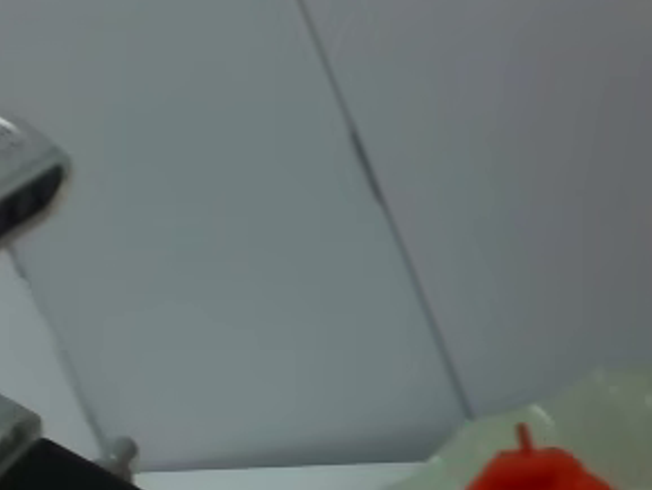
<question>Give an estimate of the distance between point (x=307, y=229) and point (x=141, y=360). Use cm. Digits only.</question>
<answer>24.5</answer>
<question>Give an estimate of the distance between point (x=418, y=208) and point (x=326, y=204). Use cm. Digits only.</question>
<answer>7.2</answer>
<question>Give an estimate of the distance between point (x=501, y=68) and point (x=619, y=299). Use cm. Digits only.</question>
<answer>14.0</answer>
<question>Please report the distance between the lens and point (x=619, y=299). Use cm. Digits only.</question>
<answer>75.0</answer>
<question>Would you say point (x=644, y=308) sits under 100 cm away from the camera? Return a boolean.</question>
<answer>True</answer>
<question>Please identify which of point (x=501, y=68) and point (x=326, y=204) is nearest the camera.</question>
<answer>point (x=501, y=68)</answer>
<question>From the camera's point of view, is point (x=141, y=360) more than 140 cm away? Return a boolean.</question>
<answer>False</answer>
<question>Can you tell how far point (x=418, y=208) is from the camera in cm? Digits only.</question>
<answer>81.5</answer>
